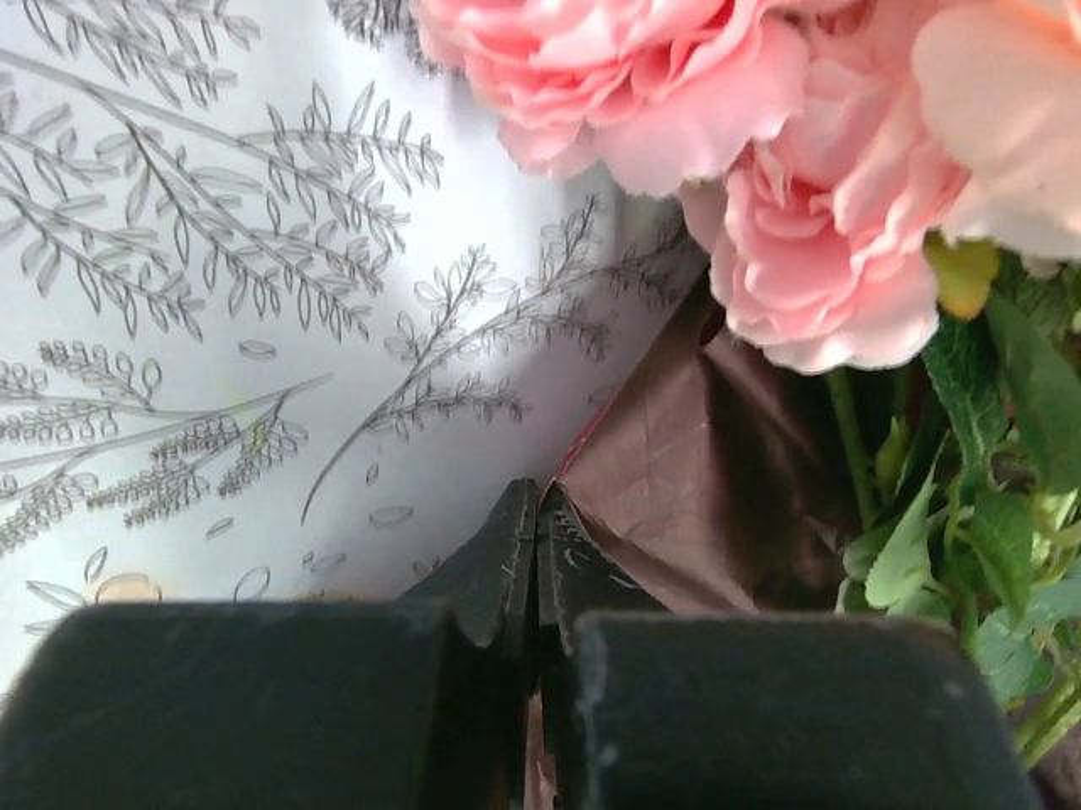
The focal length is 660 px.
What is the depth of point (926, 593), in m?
0.146
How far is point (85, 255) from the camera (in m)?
0.100
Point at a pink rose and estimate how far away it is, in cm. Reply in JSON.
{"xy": [823, 279], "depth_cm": 10.1}
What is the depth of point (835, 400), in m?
0.151
